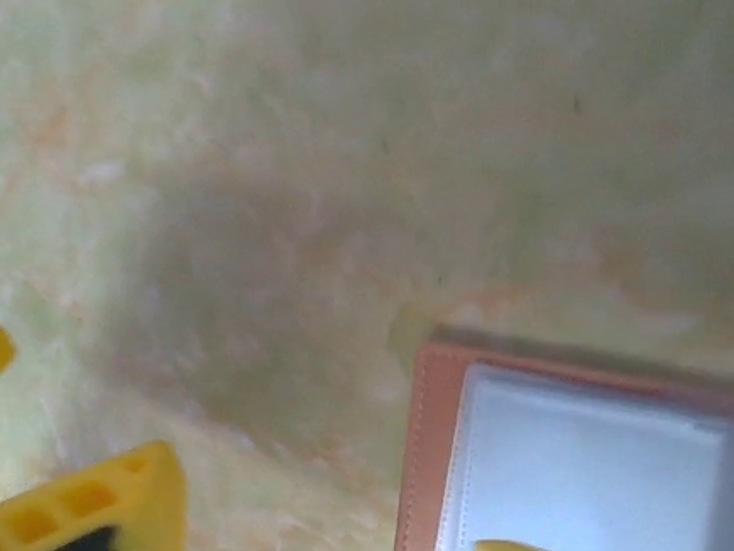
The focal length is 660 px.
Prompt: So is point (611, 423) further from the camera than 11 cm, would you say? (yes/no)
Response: Yes

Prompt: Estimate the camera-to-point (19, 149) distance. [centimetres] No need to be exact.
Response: 30

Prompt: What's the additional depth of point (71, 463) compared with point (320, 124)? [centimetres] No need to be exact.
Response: 6

